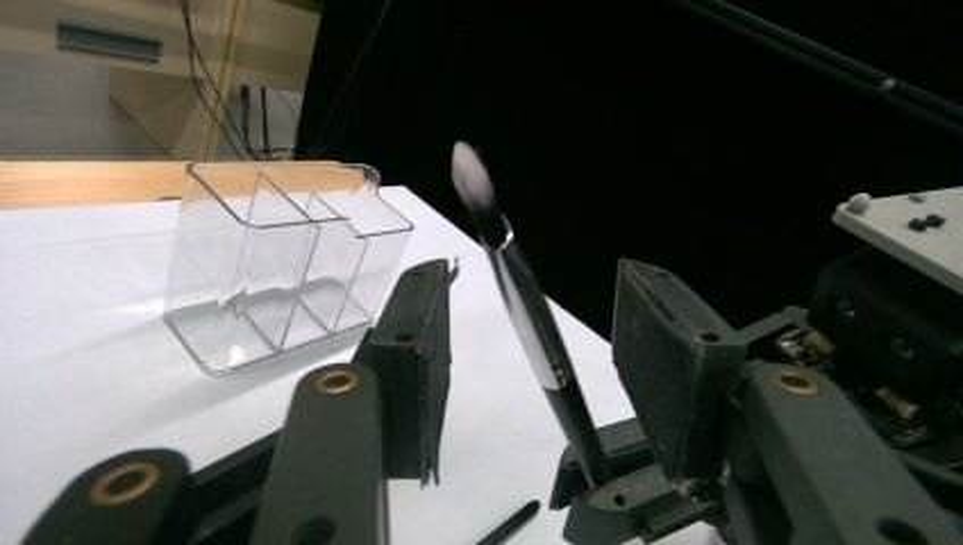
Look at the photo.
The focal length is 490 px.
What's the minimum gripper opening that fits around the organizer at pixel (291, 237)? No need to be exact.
13 cm
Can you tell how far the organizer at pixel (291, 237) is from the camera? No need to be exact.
25 cm
